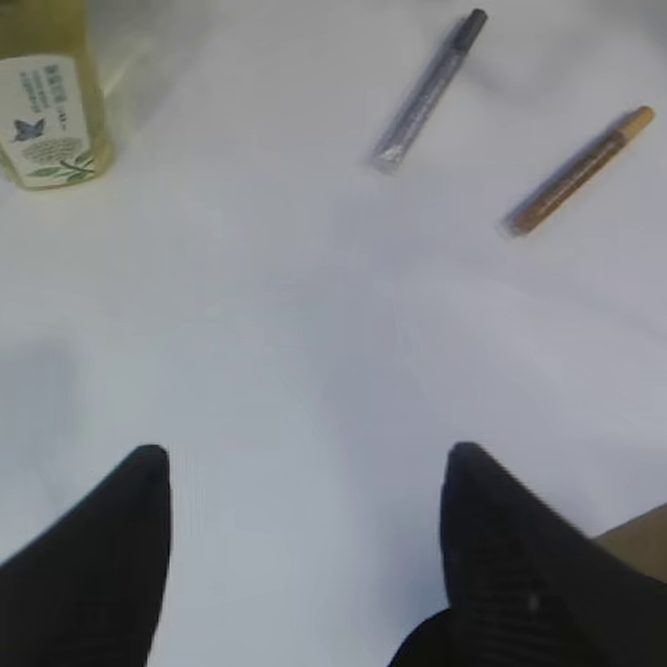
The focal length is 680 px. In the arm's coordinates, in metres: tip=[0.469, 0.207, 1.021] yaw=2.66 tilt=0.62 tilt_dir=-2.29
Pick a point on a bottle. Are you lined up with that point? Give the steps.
Bottle: at (31, 99)
Spot straight below the gripper: (222, 476)
Gap right in the image ≈ -0.093 m
Gap up in the image ≈ 0.158 m
Image right, in the arm's axes = (cos(yaw), sin(yaw)) = (cos(2.66), sin(2.66)) = (-0.886, 0.463)
Image up, in the arm's axes = (-sin(yaw), cos(yaw)) = (-0.463, -0.886)
Move = gap right * image right + gap up * image up = -0.093 * (-0.886, 0.463) + 0.158 * (-0.463, -0.886) = (0.009, -0.183) m
Target = tip + move = (0.469, 0.207) + (0.009, -0.183) = (0.478, 0.024) m
Length of the move = sqrt(0.009^2 + (-0.183)^2) = 0.183 m
Lined up (within 0.02 m)? 0.183 >= 0.02, so no
